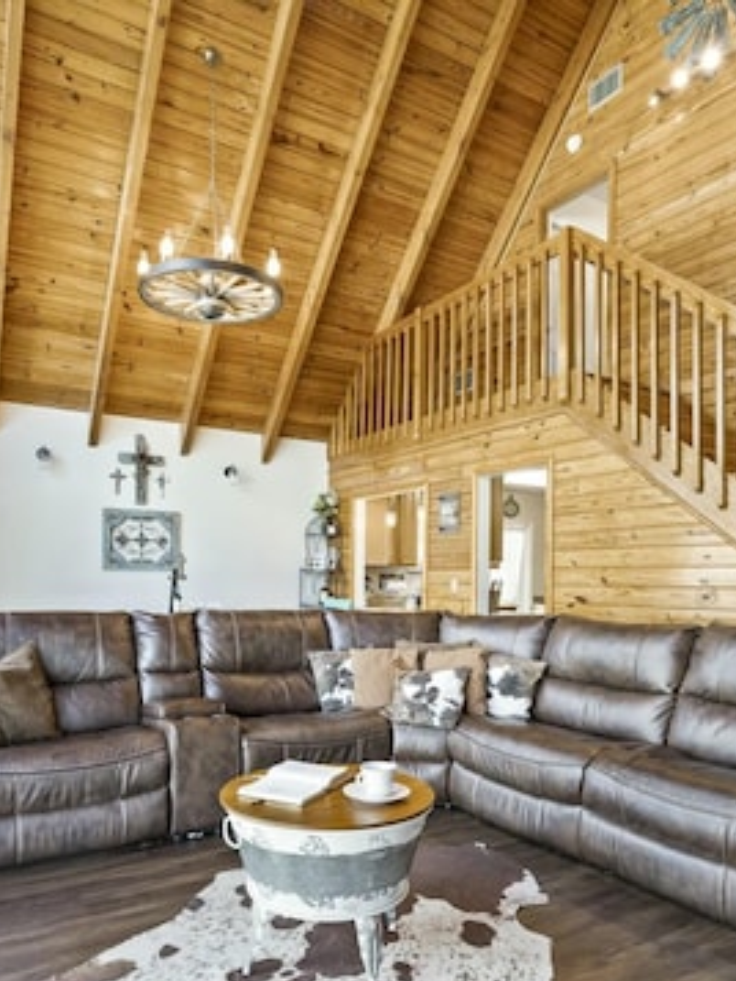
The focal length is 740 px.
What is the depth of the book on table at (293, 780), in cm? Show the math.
Edge pixels: (238, 795), (348, 770)
Physical size: about 38.2 cm
Apparent size = sqrt((348 - 238)^2 + (795 - 770)^2) = 113 px
Distance from the camera = focal length * physical size / apparent size = 740 * 38.2 / 113 = 250.2 cm
